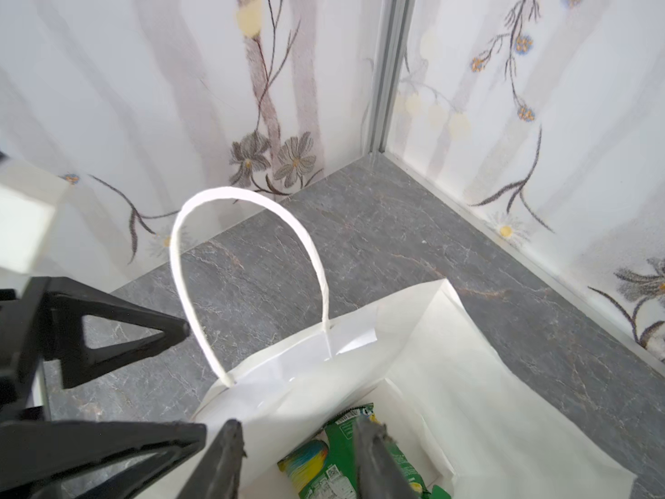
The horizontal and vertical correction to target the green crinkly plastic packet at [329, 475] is 3.7 cm right and 23.5 cm down.
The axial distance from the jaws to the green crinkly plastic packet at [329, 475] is 12.6 cm.
